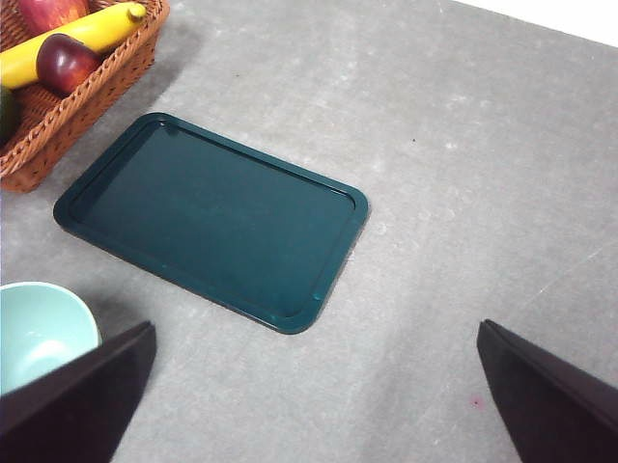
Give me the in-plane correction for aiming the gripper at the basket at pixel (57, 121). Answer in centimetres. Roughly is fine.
Left 24 centimeters / up 2 centimeters
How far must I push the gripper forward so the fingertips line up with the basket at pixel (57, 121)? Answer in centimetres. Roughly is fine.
Approx. 30 centimeters
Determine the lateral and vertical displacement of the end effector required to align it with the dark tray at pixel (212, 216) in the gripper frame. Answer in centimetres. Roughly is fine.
Left 10 centimeters / down 7 centimeters
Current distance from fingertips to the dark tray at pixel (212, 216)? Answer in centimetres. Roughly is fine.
Approx. 31 centimeters
